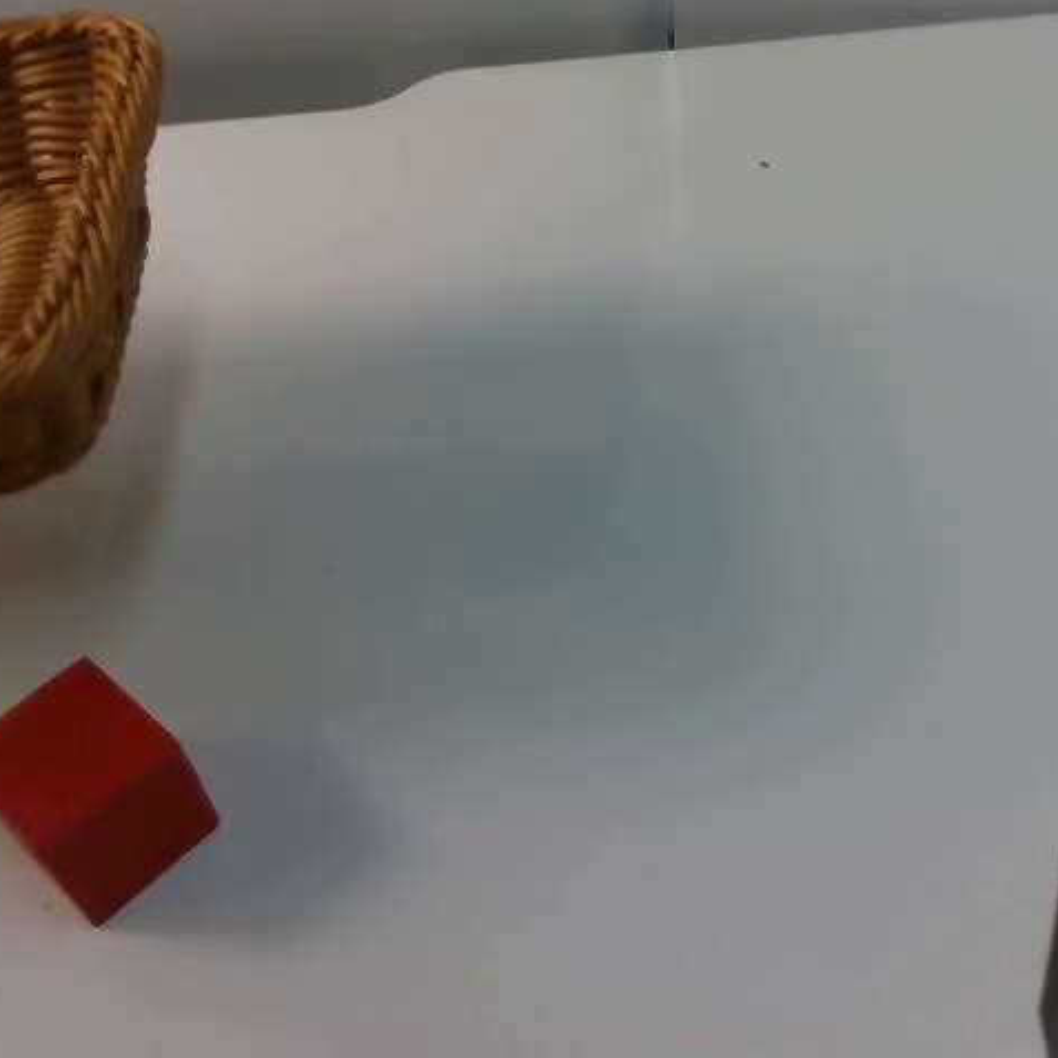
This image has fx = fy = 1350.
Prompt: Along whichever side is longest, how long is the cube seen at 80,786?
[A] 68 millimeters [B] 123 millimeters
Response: [A]

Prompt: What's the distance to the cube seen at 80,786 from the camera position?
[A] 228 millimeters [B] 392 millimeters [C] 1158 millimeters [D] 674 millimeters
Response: [B]

